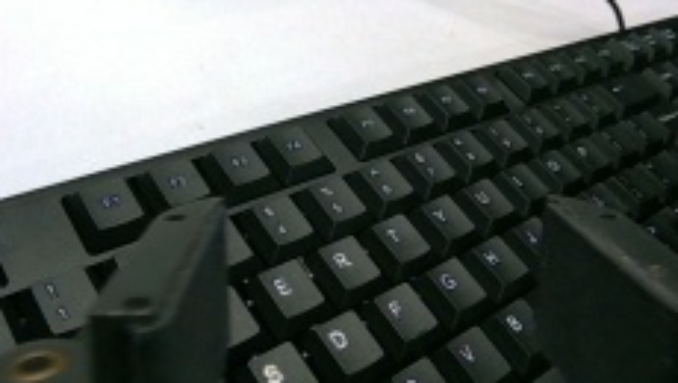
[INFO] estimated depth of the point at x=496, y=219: 7.5 in
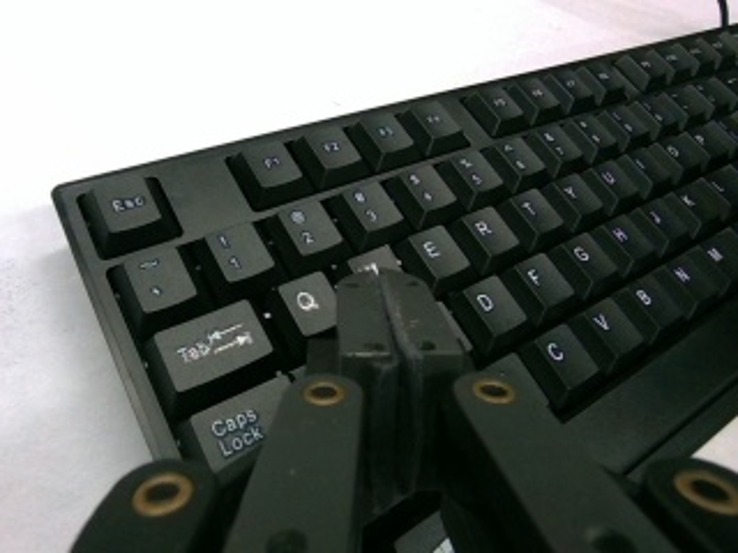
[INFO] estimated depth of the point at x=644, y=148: 7.0 in
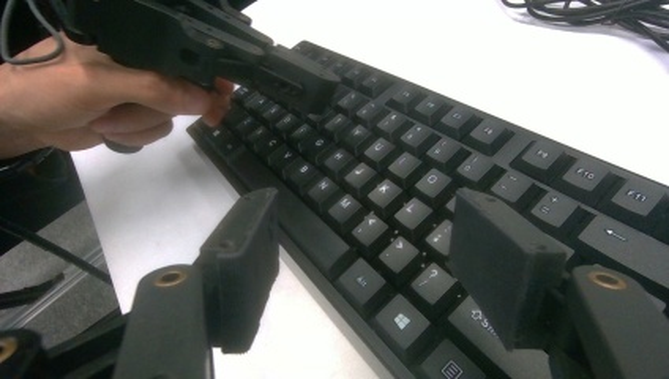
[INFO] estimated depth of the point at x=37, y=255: 48.9 in
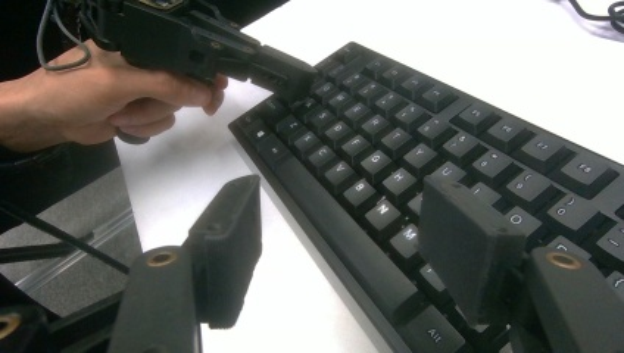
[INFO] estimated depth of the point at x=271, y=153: 8.5 in
